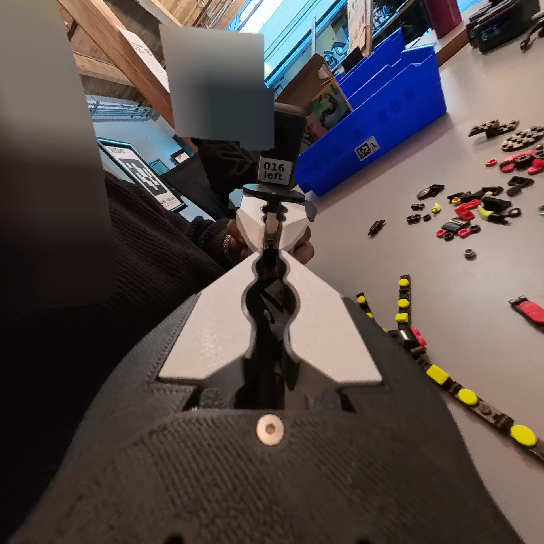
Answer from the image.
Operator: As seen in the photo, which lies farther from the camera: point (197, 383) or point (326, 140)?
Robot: Point (326, 140)
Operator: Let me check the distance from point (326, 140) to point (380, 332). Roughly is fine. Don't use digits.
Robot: Forty-seven centimetres
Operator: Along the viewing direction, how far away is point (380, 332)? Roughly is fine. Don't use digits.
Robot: Eight centimetres
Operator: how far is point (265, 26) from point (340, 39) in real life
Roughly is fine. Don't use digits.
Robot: One hundred sixty-one centimetres
